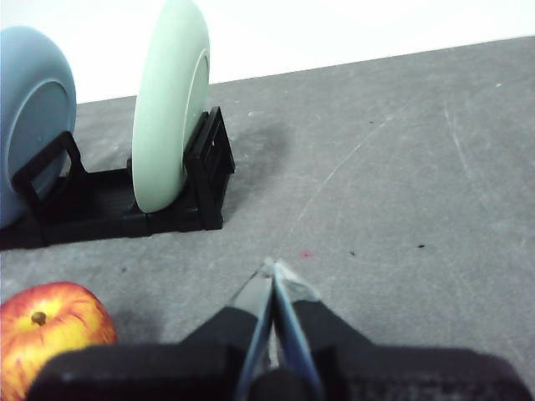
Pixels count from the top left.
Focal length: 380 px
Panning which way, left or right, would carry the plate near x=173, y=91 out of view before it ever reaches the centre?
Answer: right
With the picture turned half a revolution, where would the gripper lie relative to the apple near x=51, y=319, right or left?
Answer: left
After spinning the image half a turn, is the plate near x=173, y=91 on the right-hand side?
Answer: yes
